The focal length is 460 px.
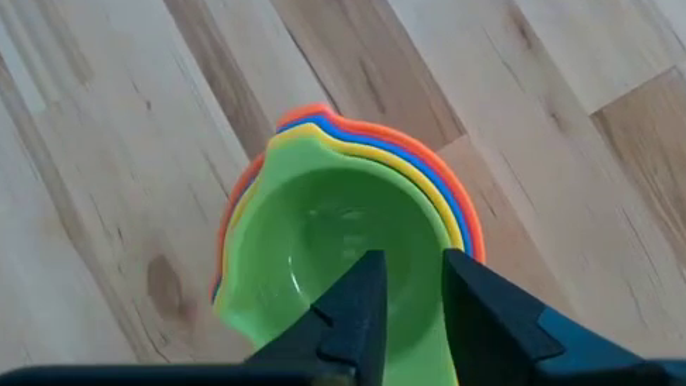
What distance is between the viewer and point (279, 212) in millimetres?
145

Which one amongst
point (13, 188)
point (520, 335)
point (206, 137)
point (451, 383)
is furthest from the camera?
point (13, 188)

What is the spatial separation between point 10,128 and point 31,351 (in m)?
0.111

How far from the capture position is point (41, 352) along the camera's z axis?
23.2cm

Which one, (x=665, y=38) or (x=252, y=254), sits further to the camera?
(x=665, y=38)

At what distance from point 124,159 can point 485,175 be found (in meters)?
0.167

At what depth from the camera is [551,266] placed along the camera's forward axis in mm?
178

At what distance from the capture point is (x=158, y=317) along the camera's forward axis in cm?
21.8

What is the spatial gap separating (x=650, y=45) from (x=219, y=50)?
183 mm

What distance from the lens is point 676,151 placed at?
0.550 ft

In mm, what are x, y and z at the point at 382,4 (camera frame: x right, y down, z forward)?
(17, -81, 196)

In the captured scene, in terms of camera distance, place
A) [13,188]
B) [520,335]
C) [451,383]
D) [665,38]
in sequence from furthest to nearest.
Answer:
[13,188], [665,38], [451,383], [520,335]

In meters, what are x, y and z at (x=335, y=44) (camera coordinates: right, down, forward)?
(-0.003, -0.065, 0.200)

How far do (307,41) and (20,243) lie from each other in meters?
0.175

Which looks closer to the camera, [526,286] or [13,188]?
[526,286]

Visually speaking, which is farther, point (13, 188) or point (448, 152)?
point (13, 188)

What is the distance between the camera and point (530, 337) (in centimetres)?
6.3

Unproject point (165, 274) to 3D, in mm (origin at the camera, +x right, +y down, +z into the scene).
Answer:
(-82, 38, 218)

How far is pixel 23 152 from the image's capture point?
0.237 m

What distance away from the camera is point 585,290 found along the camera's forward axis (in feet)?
0.574

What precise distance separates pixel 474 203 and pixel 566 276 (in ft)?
0.154

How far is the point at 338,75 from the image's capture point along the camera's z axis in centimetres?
20.0

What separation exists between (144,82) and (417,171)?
155 millimetres
